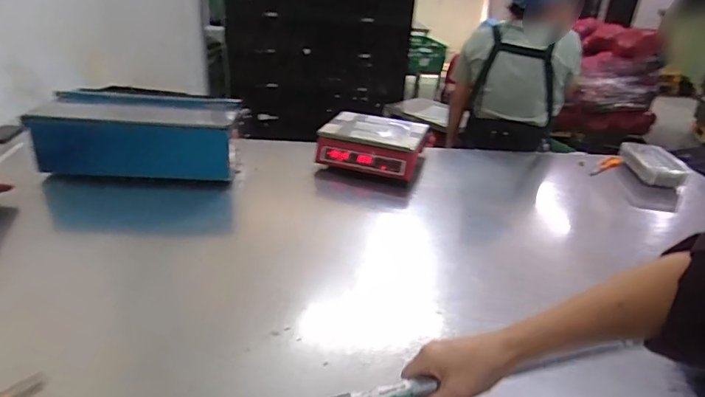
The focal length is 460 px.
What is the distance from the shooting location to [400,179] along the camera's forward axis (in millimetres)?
1369

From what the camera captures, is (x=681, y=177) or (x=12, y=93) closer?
(x=681, y=177)

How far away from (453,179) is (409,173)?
140 mm

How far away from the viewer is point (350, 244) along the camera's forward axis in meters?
1.219

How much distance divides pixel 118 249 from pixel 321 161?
61.4cm

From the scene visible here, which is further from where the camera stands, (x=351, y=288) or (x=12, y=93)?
(x=12, y=93)

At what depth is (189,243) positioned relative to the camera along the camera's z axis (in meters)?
1.247

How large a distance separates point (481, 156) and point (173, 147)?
994 millimetres

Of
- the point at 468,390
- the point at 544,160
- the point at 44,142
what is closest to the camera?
the point at 468,390

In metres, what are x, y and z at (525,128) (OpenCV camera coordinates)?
(0.711, -0.290, 1.886)

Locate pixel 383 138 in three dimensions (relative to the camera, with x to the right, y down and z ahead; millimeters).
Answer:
(96, -183, 1398)

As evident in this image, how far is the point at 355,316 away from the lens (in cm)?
122.5

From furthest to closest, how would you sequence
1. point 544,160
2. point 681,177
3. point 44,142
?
point 544,160 → point 681,177 → point 44,142

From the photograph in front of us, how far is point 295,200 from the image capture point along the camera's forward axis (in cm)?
131.6

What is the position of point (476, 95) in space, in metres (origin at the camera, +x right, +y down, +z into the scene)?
(0.517, -0.430, 1.918)

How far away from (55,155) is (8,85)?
0.875 meters

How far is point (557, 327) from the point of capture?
17.22 inches

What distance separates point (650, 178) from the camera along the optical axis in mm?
1593

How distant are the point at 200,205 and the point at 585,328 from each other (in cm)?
103.9

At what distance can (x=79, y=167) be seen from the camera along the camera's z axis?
125.5cm

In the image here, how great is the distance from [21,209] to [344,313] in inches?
33.54

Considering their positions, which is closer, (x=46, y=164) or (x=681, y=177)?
(x=46, y=164)

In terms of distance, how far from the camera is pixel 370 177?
1.387m
